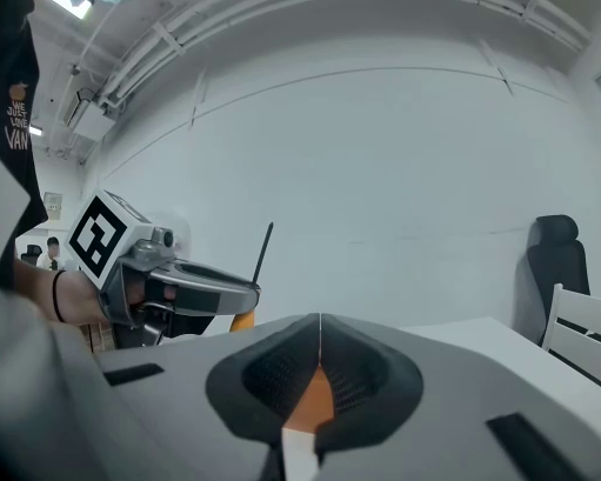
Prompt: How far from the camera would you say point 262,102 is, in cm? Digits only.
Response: 100.5

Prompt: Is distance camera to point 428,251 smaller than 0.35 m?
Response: no

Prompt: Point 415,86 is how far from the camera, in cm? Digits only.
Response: 68.9

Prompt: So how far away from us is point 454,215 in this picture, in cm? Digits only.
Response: 66.5

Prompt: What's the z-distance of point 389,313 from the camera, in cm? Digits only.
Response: 77.5

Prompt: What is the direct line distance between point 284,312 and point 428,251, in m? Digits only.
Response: 0.807

